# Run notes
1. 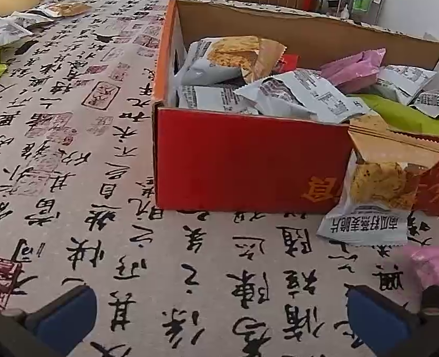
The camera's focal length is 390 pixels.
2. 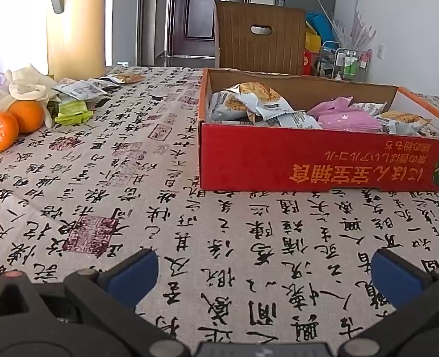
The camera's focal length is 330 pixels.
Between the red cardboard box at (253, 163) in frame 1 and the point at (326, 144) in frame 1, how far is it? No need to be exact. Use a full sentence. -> Measured point to point, the point at (326, 144) in frame 1 and the red cardboard box at (253, 163) in frame 1 are 41 mm apart.
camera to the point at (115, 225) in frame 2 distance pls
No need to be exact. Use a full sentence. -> As far as I can tell, the point at (115, 225) in frame 2 is 274 mm from the camera.
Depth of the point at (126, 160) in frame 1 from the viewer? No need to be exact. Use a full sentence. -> The z-distance from the camera to the point at (126, 160) in frame 1 is 268 mm.
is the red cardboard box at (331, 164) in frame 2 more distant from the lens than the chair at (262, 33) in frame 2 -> no
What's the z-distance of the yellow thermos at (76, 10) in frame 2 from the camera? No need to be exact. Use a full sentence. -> Seen from the camera, the yellow thermos at (76, 10) in frame 2 lies at a depth of 584 mm.
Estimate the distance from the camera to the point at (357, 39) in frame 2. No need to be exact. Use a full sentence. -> The point at (357, 39) in frame 2 has a depth from the camera of 2221 mm.
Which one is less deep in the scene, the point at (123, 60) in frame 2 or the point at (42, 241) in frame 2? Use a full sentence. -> Looking at the point at (123, 60) in frame 2 and the point at (42, 241) in frame 2, the camera sits closer to the point at (42, 241) in frame 2.
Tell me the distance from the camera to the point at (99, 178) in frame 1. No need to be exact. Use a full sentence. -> The point at (99, 178) in frame 1 sits 250 mm from the camera.
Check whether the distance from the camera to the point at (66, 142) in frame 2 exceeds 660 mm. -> no
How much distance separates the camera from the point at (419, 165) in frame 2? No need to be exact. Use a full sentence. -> The point at (419, 165) in frame 2 appears at a camera distance of 315 mm.
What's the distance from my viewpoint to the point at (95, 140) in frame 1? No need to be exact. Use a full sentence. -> Relative to the camera, the point at (95, 140) in frame 1 sits at a depth of 281 mm.
